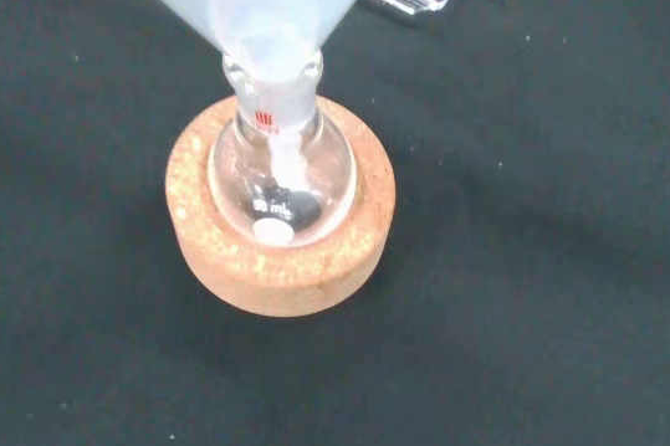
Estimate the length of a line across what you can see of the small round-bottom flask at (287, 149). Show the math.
Actual size ≈ 4.6 cm
Opposite edges: (210, 154), (349, 146)
Apparent size = √((349 - 210)² + (154 - 146)²) = 139 px
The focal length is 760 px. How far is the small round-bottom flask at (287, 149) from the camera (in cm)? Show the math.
Depth = focal length · actual size / apparent size = 760 · 4.6 / 139 = 25.2 cm
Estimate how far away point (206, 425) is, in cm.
25.8
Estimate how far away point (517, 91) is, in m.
0.333
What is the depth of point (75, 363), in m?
0.259
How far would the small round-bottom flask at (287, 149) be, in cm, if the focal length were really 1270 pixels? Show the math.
Depth = focal length · actual size / apparent size = 1270 · 4.6 / 139 = 42.0 cm
